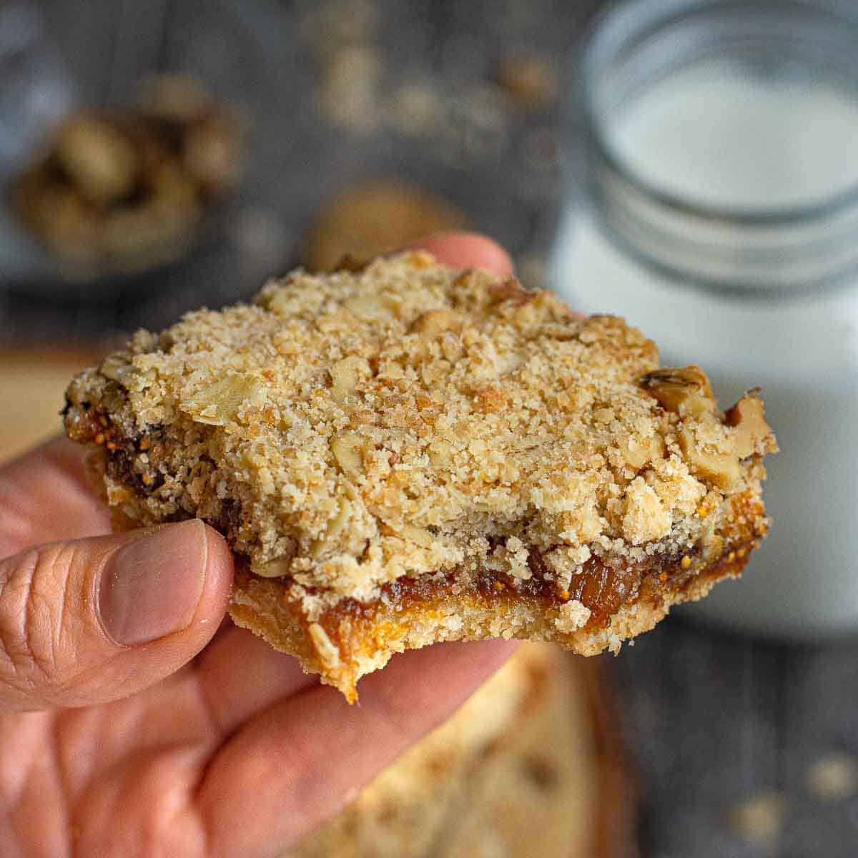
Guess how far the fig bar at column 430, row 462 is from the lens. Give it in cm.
~19.1 cm
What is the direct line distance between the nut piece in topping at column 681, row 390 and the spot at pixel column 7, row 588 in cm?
~8.2 cm
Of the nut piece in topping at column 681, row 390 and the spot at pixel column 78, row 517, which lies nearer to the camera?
The nut piece in topping at column 681, row 390
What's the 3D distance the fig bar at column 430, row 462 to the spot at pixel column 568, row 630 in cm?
~2.4 cm
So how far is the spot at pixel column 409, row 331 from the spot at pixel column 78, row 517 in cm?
~6.9 cm
